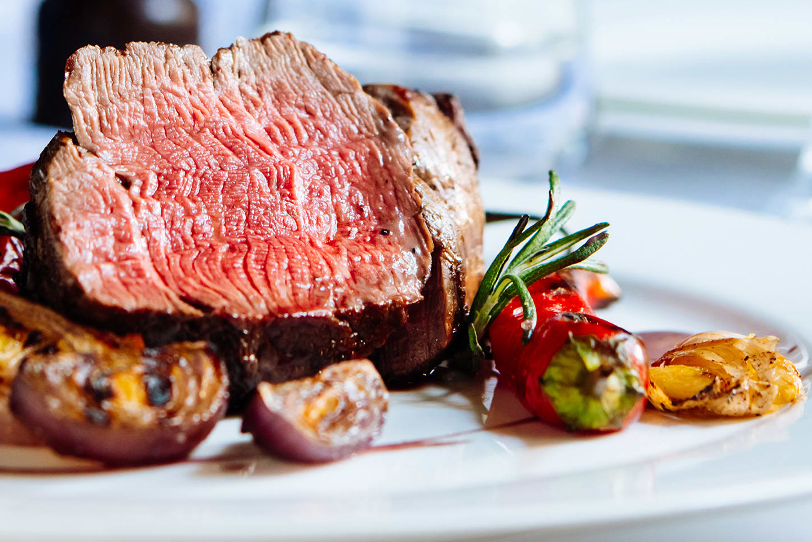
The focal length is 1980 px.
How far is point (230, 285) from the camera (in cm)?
30.9
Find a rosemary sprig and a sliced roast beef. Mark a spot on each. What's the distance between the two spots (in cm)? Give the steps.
Rosemary sprig: at (528, 270), depth ≈ 33.6 cm
Sliced roast beef: at (255, 206), depth ≈ 32.9 cm
Offset in the image plane ≈ 4.7 cm
Depth offset = 33.6 - 32.9 = 0.7 cm
Total distance = sqrt(offset in the image plane^2 + depth offset^2) = sqrt(4.7^2 + 0.7^2) = 4.8 cm
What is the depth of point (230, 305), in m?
0.303
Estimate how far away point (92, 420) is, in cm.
26.9
